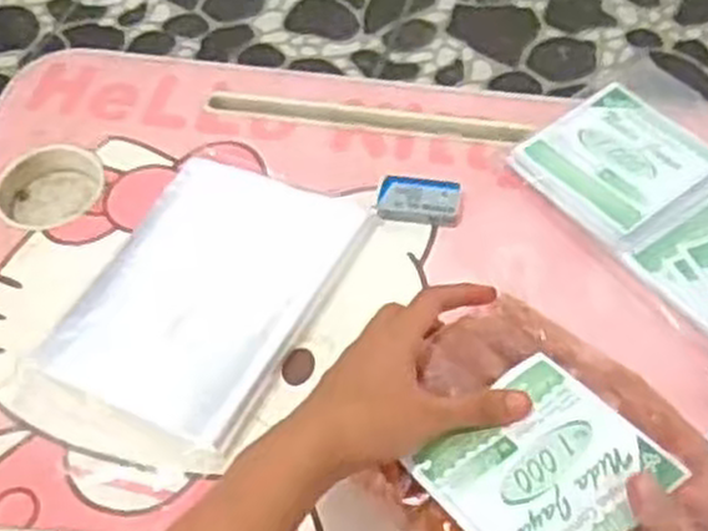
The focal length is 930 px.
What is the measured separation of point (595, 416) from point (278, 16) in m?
0.745

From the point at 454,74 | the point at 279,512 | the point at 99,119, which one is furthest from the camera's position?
the point at 454,74

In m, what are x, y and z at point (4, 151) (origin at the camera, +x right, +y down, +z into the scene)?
(-0.240, -0.078, 0.633)

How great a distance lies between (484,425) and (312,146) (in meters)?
0.260

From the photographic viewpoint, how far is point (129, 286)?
56.7 cm

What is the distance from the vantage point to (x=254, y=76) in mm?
682

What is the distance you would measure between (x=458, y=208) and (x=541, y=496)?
21.7 centimetres

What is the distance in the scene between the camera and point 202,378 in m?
0.524

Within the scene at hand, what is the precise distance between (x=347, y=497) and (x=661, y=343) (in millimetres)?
195

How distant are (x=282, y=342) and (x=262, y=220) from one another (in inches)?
3.52

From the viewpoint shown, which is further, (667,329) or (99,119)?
(99,119)

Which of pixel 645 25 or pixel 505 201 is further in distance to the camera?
pixel 645 25

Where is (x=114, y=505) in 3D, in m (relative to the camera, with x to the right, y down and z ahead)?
(-0.127, 0.127, 0.491)

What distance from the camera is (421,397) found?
42.2 centimetres

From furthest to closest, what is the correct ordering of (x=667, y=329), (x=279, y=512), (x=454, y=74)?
1. (x=454, y=74)
2. (x=667, y=329)
3. (x=279, y=512)

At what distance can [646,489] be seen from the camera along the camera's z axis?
16.09 inches

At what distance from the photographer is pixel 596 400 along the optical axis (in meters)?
0.446

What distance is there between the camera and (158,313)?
0.552 metres

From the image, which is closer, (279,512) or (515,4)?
(279,512)

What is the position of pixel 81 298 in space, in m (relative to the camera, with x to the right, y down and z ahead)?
(-0.168, 0.020, 0.569)

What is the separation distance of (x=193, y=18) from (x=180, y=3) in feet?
0.100

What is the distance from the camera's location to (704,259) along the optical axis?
55.1 centimetres

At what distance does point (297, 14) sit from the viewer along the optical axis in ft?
3.501
